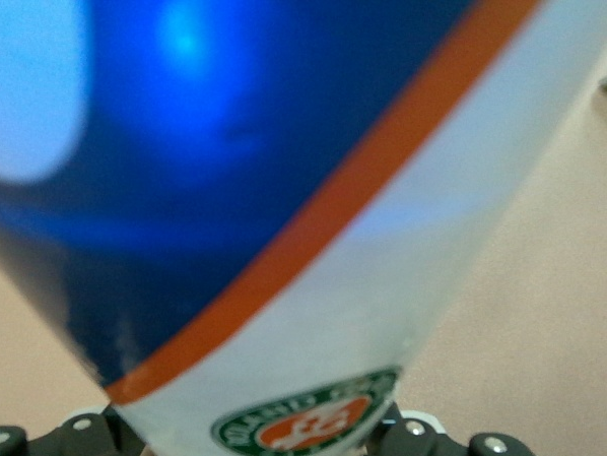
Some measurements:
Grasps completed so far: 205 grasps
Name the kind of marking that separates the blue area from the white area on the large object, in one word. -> Stripe
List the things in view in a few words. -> Blue-and-white object, black gripper parts, beige surface
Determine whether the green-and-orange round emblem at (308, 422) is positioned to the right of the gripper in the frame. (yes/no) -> yes
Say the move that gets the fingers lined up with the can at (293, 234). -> 0.013 meters to the right, 0.070 meters up
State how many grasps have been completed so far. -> So far, 205 grasps have been completed.
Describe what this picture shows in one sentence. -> A blurry close-up of a shiny blue and white object with an orange stripe and a green-and-orange emblem, held near black gripper parts against a beige background.
